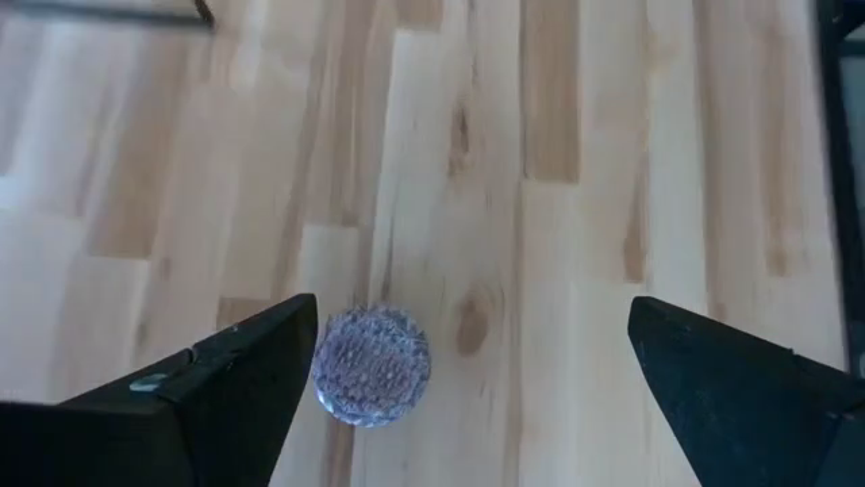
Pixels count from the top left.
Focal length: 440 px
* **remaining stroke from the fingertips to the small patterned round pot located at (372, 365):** 9.2 cm
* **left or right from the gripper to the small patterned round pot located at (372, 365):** left
